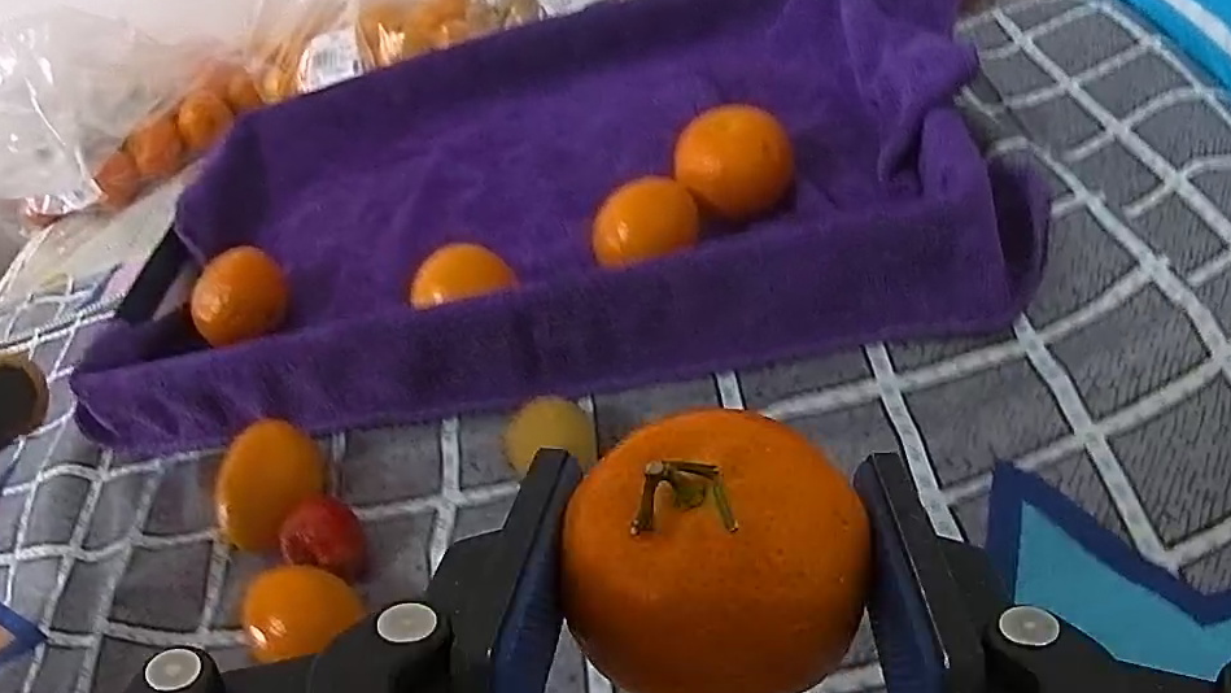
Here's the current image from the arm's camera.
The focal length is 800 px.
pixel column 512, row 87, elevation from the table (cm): 2.2
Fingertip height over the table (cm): 5.1
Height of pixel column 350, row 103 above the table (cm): 3.8
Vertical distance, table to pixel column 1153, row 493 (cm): 0.0
